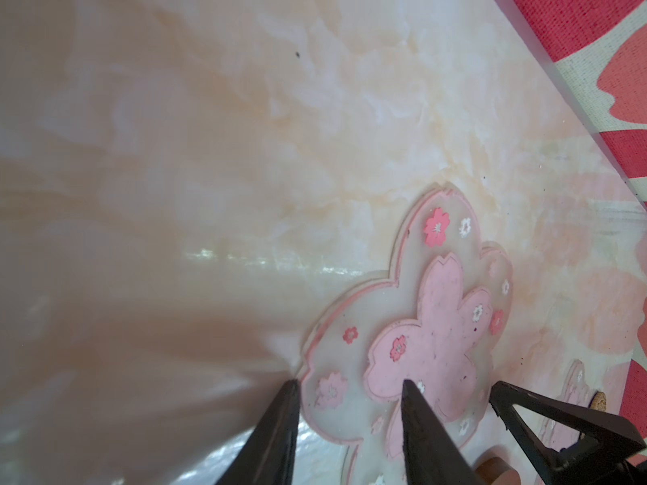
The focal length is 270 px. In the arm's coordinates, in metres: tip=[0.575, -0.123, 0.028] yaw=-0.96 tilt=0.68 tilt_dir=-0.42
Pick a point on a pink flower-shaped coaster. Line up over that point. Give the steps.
Pink flower-shaped coaster: at (418, 325)
Spot straight below the gripper: (326, 372)
Offset right in the picture ≈ 0.053 m
Offset up in the picture ≈ 0.004 m
Picture right, in the arm's axes = (cos(yaw), sin(yaw)) = (cos(-0.96), sin(-0.96)) = (0.574, -0.819)
Picture up, in the arm's axes = (-sin(yaw), cos(yaw)) = (0.819, 0.574)
Move = offset right × picture right + offset up × picture up = 0.053 × (0.574, -0.819) + 0.004 × (0.819, 0.574) = (0.034, -0.041) m
Goal = tip + move = (0.575, -0.123) + (0.034, -0.041) = (0.609, -0.164) m
Length of the move = √(0.034² + (-0.041)²) = 0.053 m
Already lined up (within 0.02 m)? 0.053 ≥ 0.02, so no
